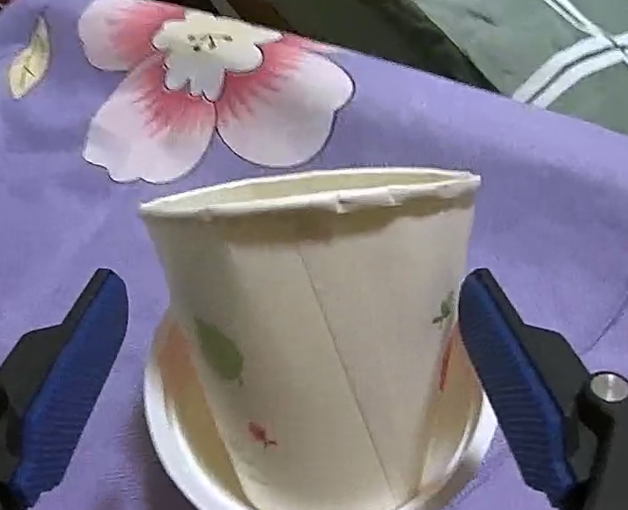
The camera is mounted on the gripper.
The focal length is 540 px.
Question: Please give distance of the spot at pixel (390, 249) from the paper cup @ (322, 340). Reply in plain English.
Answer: The actual distance between the spot at pixel (390, 249) and the paper cup @ (322, 340) is close to 2.3 cm.

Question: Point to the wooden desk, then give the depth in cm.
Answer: No wooden desk in view, so I can't say.

